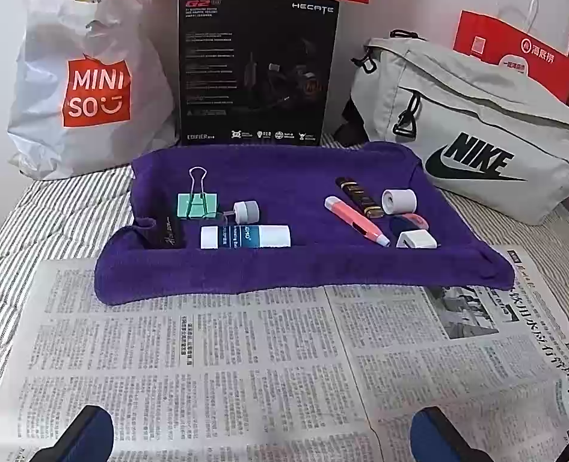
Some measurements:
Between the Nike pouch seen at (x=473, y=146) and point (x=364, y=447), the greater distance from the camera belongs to the Nike pouch seen at (x=473, y=146).
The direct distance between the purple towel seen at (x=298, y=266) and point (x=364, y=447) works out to 0.153 m.
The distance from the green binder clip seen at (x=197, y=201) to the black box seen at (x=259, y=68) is 0.229 m.
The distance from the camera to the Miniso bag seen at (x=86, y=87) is 0.378 m.
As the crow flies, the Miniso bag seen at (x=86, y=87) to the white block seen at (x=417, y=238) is 0.406 m.
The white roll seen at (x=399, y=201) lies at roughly 0.406 m from the camera.
